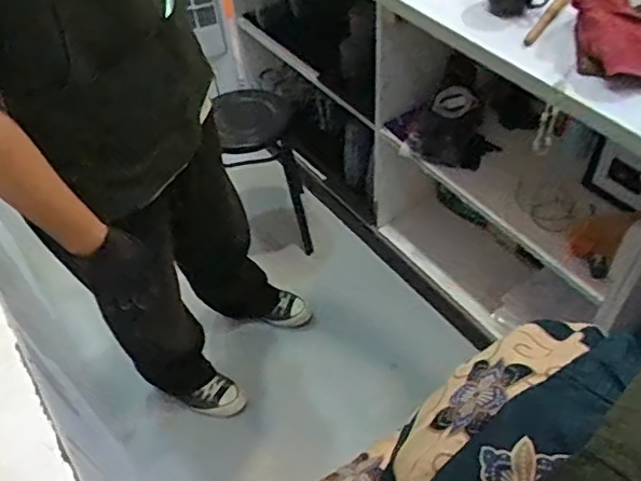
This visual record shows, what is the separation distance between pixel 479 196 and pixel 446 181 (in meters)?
0.110

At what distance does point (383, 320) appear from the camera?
5.914ft

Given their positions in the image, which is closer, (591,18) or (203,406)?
(591,18)

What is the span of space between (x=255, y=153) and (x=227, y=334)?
54.7 centimetres

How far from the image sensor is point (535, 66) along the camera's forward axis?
3.429 ft

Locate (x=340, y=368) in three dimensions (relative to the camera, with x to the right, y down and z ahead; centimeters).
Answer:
(5.7, 36.7, 176.0)

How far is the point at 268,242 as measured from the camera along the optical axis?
79.53 inches

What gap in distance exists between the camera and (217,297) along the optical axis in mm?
1731

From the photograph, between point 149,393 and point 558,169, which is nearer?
point 558,169

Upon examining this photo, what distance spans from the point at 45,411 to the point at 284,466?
1012 mm

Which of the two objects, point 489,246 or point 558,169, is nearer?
point 558,169

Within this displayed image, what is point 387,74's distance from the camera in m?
1.494

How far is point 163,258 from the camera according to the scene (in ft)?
3.543

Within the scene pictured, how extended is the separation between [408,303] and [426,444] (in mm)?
1550

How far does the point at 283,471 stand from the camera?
1593mm

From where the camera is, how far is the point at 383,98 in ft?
5.090

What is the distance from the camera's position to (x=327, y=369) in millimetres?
1752

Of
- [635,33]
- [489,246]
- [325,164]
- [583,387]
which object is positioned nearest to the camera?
[583,387]

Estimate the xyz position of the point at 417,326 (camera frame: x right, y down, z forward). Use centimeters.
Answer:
(27.8, 24.9, 178.4)

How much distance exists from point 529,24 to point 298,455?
45.63 inches

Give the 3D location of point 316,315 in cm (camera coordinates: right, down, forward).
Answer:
(-1.2, 22.0, 179.9)

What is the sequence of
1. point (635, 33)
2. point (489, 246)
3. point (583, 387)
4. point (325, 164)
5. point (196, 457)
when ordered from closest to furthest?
point (583, 387)
point (635, 33)
point (196, 457)
point (489, 246)
point (325, 164)

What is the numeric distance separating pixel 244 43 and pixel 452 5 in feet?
3.995
